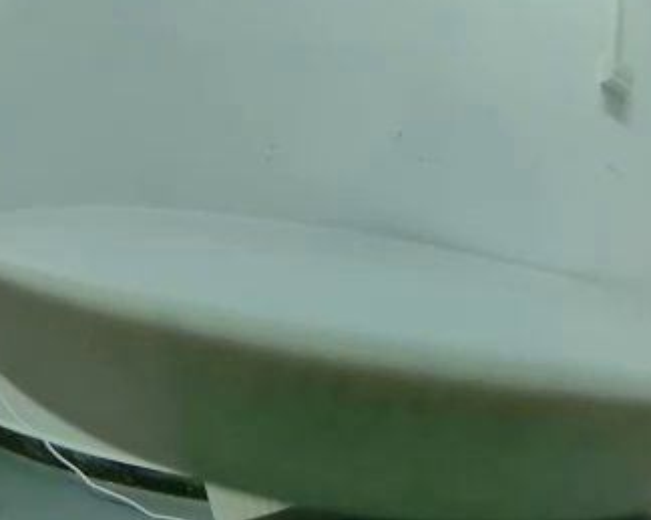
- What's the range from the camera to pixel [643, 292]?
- Approx. 0.554 meters.
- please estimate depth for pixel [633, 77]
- Approx. 0.515 meters.
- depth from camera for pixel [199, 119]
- Approx. 0.618 meters.
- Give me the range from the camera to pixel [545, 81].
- Approx. 0.549 meters.
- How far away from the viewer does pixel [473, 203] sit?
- Approx. 0.589 meters.
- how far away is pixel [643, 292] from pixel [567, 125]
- Approx. 0.539 meters.
